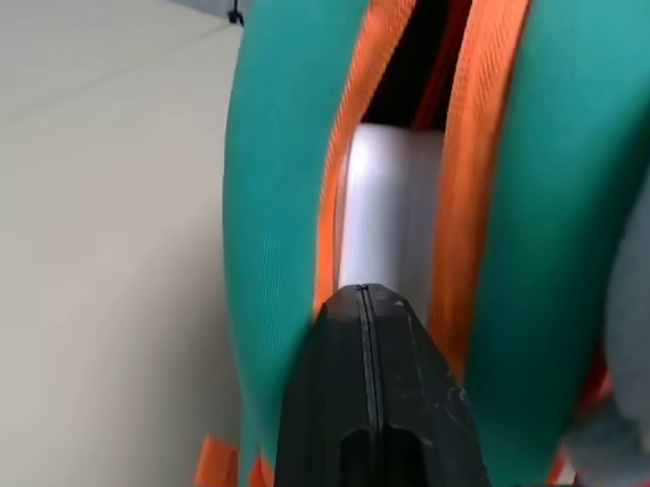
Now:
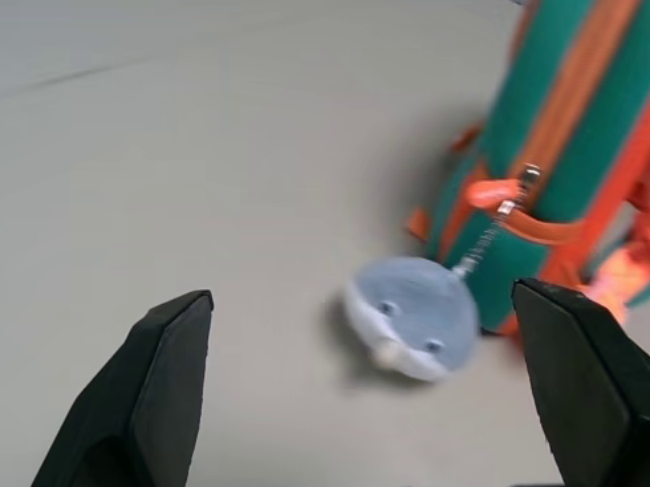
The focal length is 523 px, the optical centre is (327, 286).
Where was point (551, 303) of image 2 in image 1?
on the gripper
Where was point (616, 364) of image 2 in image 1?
on the gripper
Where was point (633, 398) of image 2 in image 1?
on the gripper
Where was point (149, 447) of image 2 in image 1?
on the gripper
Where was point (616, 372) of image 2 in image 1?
on the gripper
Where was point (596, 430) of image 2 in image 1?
on the gripper
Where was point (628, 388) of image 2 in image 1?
on the gripper
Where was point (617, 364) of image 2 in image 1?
on the gripper
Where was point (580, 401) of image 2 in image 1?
on the gripper
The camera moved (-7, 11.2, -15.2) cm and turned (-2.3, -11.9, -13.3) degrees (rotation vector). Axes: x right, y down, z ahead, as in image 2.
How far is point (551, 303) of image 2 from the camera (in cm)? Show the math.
Match in image 1: it moves with the camera, so can't triangulate
Depth by eye ~ 10.7 cm
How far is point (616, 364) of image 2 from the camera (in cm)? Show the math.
Match in image 1: it moves with the camera, so can't triangulate
Depth by eye ~ 8.5 cm
